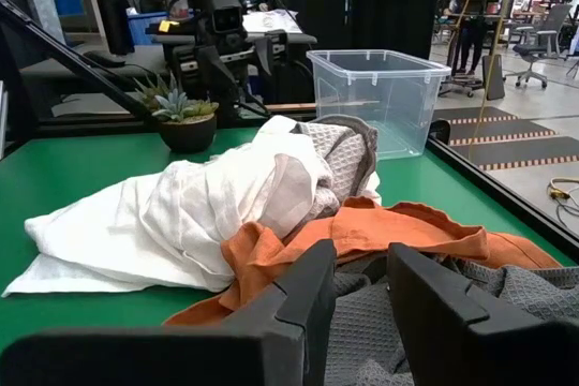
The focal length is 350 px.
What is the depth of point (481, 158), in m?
2.92
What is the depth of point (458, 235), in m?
0.26
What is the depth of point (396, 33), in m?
2.21
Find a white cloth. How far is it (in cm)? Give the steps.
Position in the image: (134, 239)
Edge pixels: (34, 292), (330, 169)
Size in the image = √((330 - 34)² + (292 - 169)²) = 321 px
True size ≈ 29.5 cm
Distance = focal length × true size / size in the image = 350 × 29.5 / 321 = 32.2 cm
